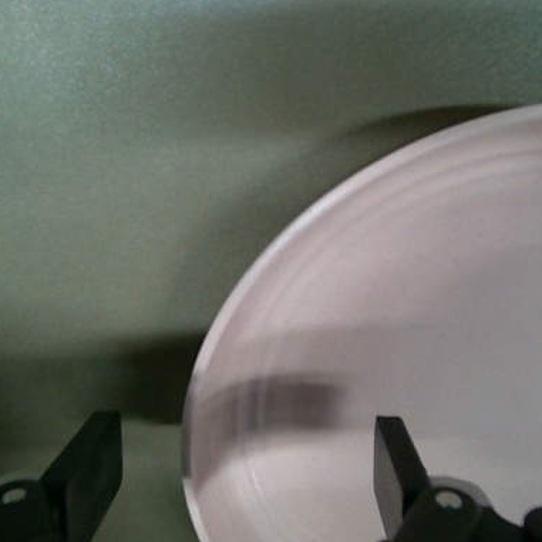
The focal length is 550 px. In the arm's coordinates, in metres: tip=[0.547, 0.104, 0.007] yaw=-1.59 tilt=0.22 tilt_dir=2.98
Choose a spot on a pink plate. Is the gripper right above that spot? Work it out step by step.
Pink plate: at (505, 327)
Spot straight below the gripper: (248, 448)
Error right in the image: about 0.075 m
Error up in the image: about 0.036 m
Image right, in the arm's axes = (cos(yaw), sin(yaw)) = (cos(-1.59), sin(-1.59)) = (-0.019, -1.000)
Image up, in the arm's axes = (-sin(yaw), cos(yaw)) = (1.000, -0.019)
Move = error right * image right + error up * image up = 0.075 * (-0.019, -1.000) + 0.036 * (1.000, -0.019) = (0.035, -0.076) m
Goal = tip + move = (0.547, 0.104) + (0.035, -0.076) = (0.582, 0.028) m
Length of the move = sqrt(0.035^2 + (-0.076)^2) = 0.084 m
Lined up (within 0.02 m)? 0.084 >= 0.02, so no
